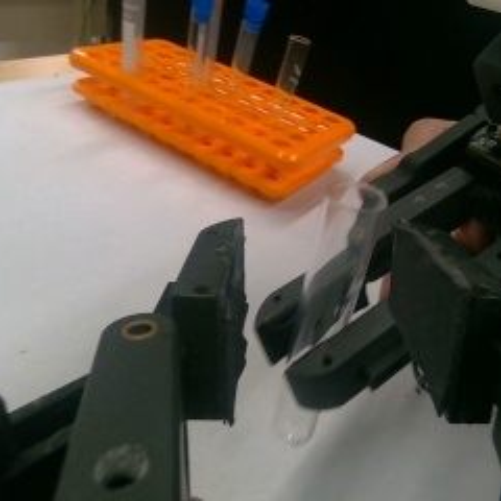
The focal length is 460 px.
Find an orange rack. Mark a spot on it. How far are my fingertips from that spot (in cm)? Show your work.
Where the fingertips would meet: pixel (311, 280), depth ≈ 11.4 cm
Orange rack: pixel (253, 132), depth ≈ 35.4 cm
Ahead = object depth - fingertip depth = 35.4 - 11.4 = 24.0 cm
Right of the fingertips ≈ -2.5 cm
Down from the fingertips ≈ -10.0 cm
Distance = sqrt(ahead^2 + right^2 + down^2) = sqrt(24.0^2 + (-2.5)^2 + (-10.0)^2) = 26.1 cm
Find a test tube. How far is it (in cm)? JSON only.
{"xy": [134, 49], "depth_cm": 37.2}
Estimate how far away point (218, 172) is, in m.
0.38
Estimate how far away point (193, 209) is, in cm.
33.2
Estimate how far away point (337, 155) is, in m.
0.41
